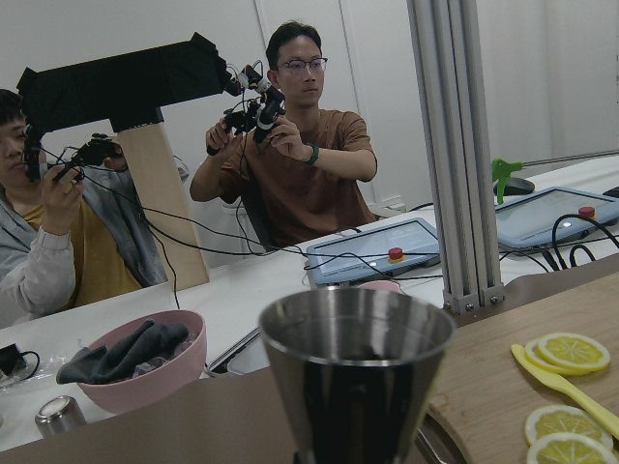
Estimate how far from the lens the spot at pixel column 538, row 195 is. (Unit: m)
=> 1.128 m
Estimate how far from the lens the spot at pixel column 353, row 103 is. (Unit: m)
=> 2.366 m
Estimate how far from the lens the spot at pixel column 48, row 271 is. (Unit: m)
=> 1.232 m
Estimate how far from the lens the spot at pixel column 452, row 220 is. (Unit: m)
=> 0.519 m
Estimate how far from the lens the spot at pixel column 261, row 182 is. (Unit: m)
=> 1.528 m
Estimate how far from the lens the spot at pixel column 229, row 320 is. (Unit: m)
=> 0.984 m
